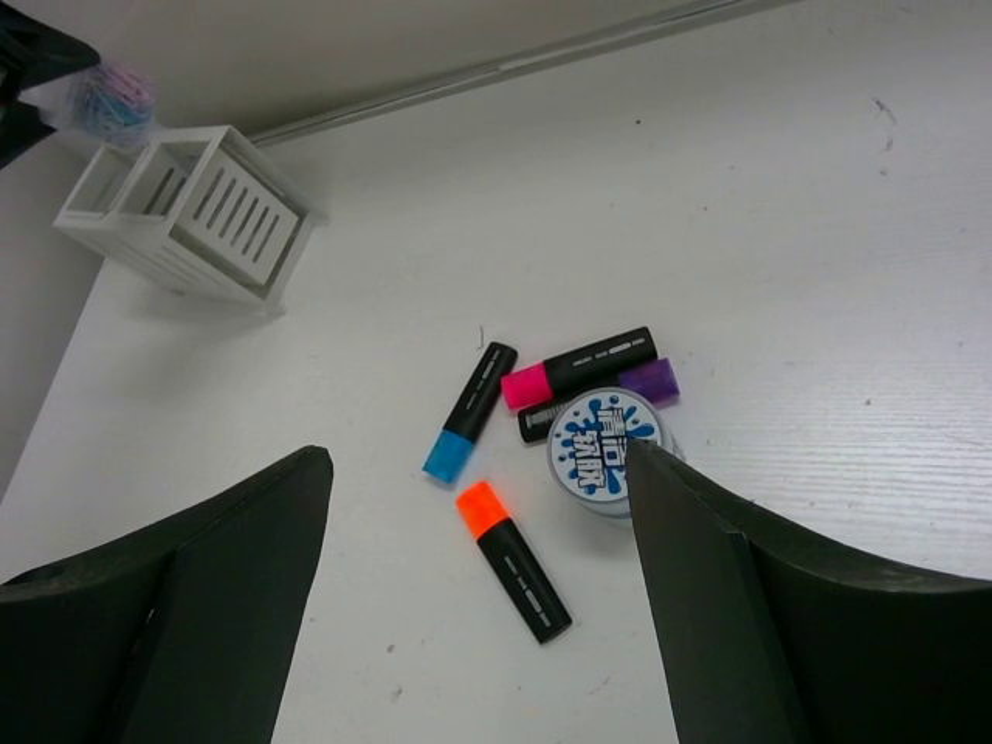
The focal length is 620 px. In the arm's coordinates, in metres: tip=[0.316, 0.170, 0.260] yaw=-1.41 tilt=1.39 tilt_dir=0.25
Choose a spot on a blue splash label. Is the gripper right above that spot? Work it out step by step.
Blue splash label: at (591, 433)
Going straight down, the gripper lands at: (675, 594)
Offset right in the picture: about -0.019 m
Offset up in the picture: about 0.073 m
Picture right, in the arm's axes = (cos(yaw), sin(yaw)) = (cos(-1.41), sin(-1.41)) = (0.160, -0.987)
Picture up, in the arm's axes = (-sin(yaw), cos(yaw)) = (0.987, 0.160)
Move = offset right * picture right + offset up * picture up = -0.019 * (0.160, -0.987) + 0.073 * (0.987, 0.160) = (0.069, 0.030) m
Goal = tip + move = (0.316, 0.170) + (0.069, 0.030) = (0.385, 0.200) m
Length of the move = sqrt(0.069^2 + 0.030^2) = 0.075 m
Lined up (within 0.02 m)? 0.075 >= 0.02, so no
